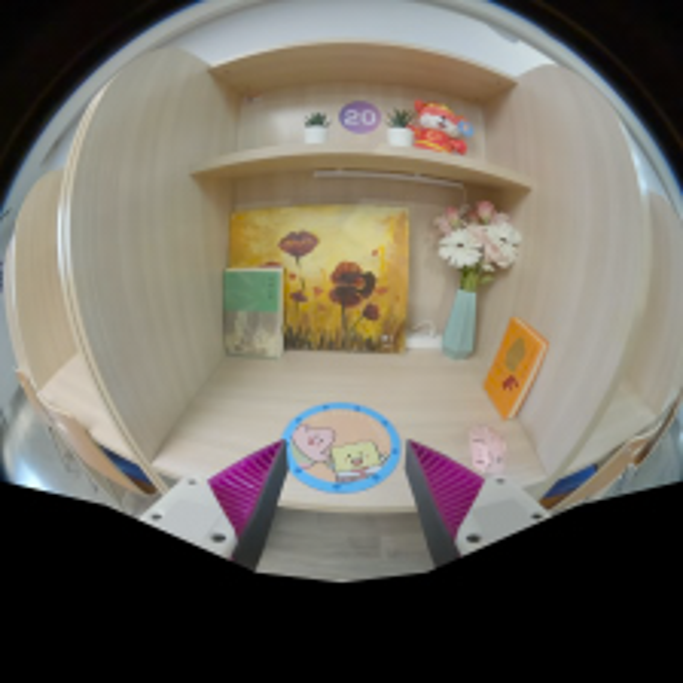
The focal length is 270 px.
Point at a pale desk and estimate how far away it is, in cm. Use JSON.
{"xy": [214, 428], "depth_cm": 47.6}
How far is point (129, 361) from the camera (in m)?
0.339
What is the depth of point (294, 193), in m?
0.663
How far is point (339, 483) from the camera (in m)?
0.382
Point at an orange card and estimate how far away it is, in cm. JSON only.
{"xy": [513, 367], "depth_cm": 47.6}
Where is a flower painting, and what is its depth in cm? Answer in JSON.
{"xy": [318, 275], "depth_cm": 69.2}
